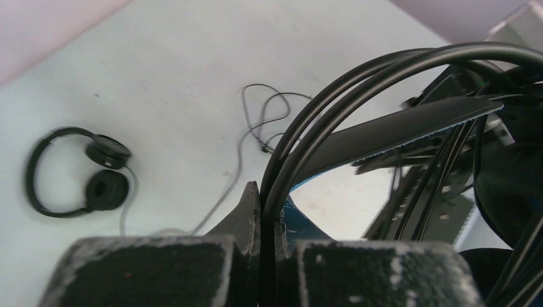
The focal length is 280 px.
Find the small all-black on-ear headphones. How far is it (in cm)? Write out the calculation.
Location: (108, 187)
Endpoints: (25, 170), (124, 175)
Apparent size = √((124 - 25)² + (175 - 170)²) = 99 px
Real size ≈ 17.3 cm
Depth = focal length × real size / apparent size = 280 × 17.3 / 99 = 48.9 cm
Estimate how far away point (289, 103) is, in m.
0.58
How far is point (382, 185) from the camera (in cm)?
54.6
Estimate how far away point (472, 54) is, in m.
0.10
